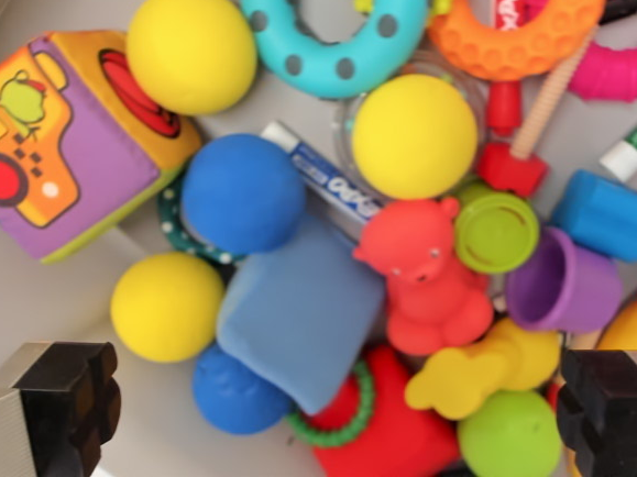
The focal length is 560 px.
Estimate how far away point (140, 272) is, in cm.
30.2
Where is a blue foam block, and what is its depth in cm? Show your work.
Position in the image: (301, 303)
Endpoints: (256, 372), (351, 248)
Span in pixels = √((351 − 256)² + (372 − 248)²) = 156 px
Real span ≈ 8.8 cm
Distance = focal length × real span ÷ span in pixels = 560 × 8.8 ÷ 156 = 31.6 cm
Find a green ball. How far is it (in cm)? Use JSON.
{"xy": [509, 439], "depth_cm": 31.5}
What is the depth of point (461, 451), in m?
0.338
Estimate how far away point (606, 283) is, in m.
0.294
